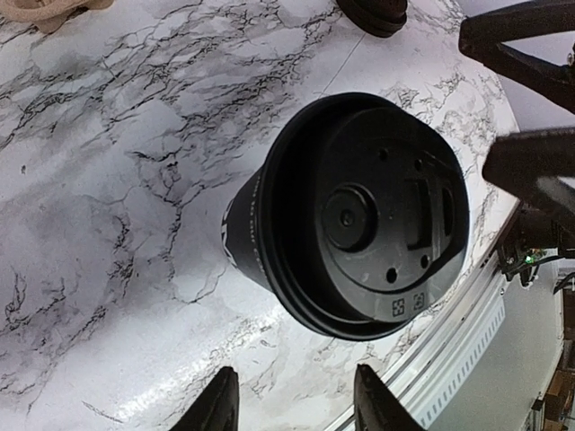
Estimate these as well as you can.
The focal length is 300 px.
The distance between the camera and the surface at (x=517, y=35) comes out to 69 mm.
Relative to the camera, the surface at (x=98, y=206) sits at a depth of 155 mm.
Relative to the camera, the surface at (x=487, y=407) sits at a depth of 340 mm.
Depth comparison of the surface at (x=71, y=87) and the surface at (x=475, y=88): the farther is the surface at (x=475, y=88).
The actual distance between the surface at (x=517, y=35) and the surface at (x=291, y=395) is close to 244 mm.
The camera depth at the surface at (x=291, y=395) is 200 mm.
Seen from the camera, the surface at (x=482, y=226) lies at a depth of 334 mm.
